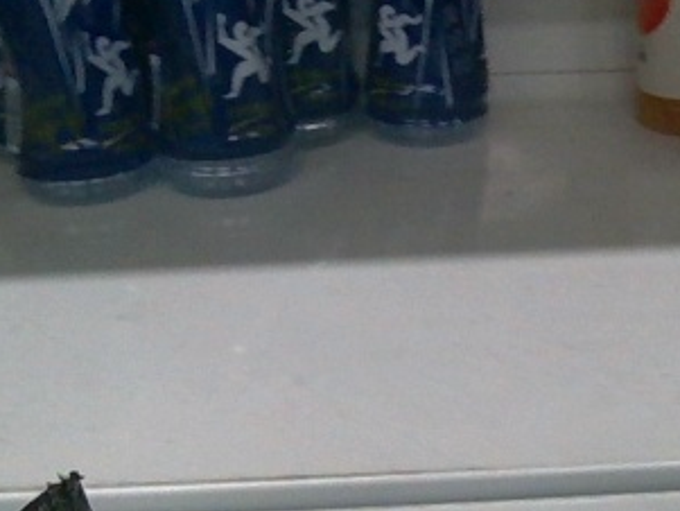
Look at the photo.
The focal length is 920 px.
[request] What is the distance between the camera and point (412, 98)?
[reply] 18.9 inches
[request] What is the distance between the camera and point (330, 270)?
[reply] 14.7 inches
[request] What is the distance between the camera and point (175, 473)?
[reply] 10.3 inches
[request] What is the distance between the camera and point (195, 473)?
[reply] 10.3 inches
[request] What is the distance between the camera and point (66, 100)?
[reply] 16.6 inches
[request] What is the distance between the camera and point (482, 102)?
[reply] 19.5 inches
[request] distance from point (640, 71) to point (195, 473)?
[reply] 14.0 inches
